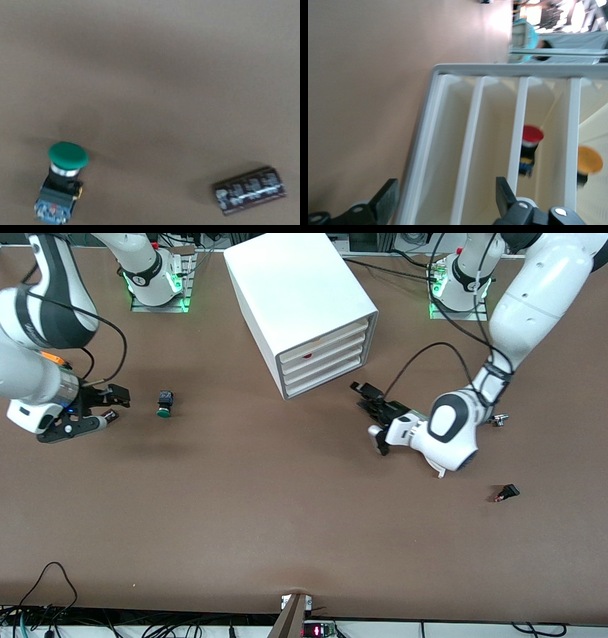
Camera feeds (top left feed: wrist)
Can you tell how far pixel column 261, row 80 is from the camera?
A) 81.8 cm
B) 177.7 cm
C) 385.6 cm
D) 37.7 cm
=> D
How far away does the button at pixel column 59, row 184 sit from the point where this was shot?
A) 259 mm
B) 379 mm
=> B
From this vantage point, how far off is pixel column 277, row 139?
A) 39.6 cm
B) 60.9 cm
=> A
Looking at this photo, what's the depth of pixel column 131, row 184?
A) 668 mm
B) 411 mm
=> B
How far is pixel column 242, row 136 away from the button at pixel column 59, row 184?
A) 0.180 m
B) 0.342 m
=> A
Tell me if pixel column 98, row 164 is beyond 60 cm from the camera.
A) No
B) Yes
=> A
